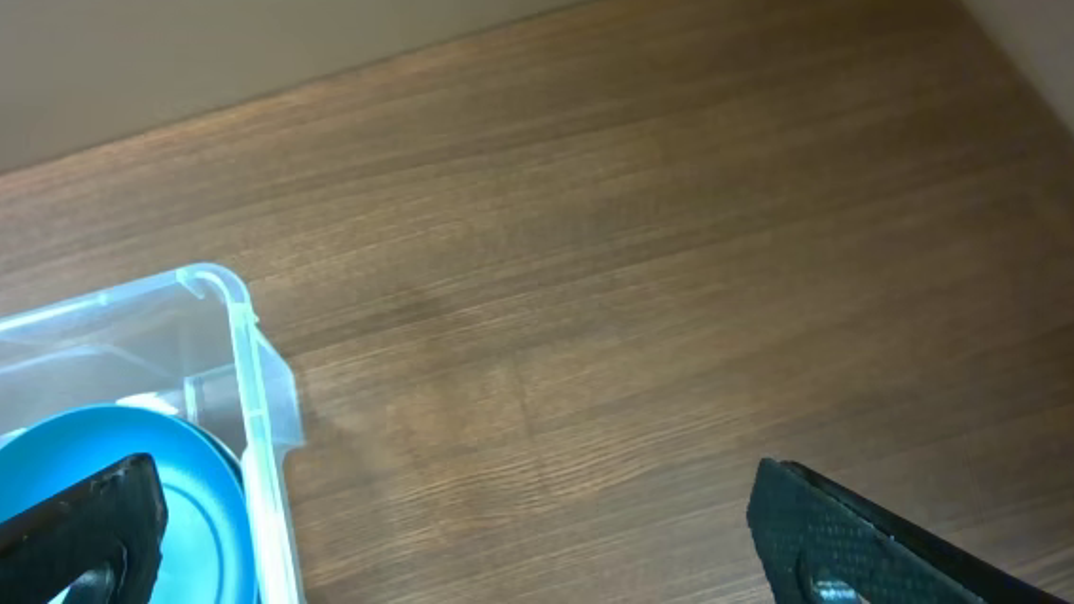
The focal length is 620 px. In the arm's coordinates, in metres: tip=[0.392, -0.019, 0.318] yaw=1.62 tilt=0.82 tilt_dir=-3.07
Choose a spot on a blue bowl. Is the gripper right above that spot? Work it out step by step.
Blue bowl: pixel (88, 436)
Where the gripper would land: (482, 510)
Offset right in the picture ≈ -0.239 m
Offset up in the picture ≈ 0.038 m
Picture right, in the arm's axes = (cos(yaw), sin(yaw)) = (cos(1.62), sin(1.62)) = (-0.049, 0.999)
Picture up, in the arm's axes = (-sin(yaw), cos(yaw)) = (-0.999, -0.049)
Move = offset right × picture right + offset up × picture up = -0.239 × (-0.049, 0.999) + 0.038 × (-0.999, -0.049) = (-0.026, -0.241) m
Target = tip + move = (0.392, -0.019) + (-0.026, -0.241) = (0.366, -0.260) m
Length of the move = √((-0.026)² + (-0.241)²) = 0.242 m
Lined up (within 0.02 m)? 0.242 ≥ 0.02, so no
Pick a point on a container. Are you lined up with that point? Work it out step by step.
Container: pixel (150, 345)
Where the gripper would land: (482, 510)
Offset right in the picture ≈ -0.201 m
Offset up in the picture ≈ 0.089 m
Picture right, in the arm's axes = (cos(yaw), sin(yaw)) = (cos(1.62), sin(1.62)) = (-0.049, 0.999)
Picture up, in the arm's axes = (-sin(yaw), cos(yaw)) = (-0.999, -0.049)
Move = offset right × picture right + offset up × picture up = -0.201 × (-0.049, 0.999) + 0.089 × (-0.999, -0.049) = (-0.079, -0.205) m
Target = tip + move = (0.392, -0.019) + (-0.079, -0.205) = (0.313, -0.224) m
Length of the move = √((-0.079)² + (-0.205)²) = 0.220 m
Lined up (within 0.02 m)? 0.220 ≥ 0.02, so no
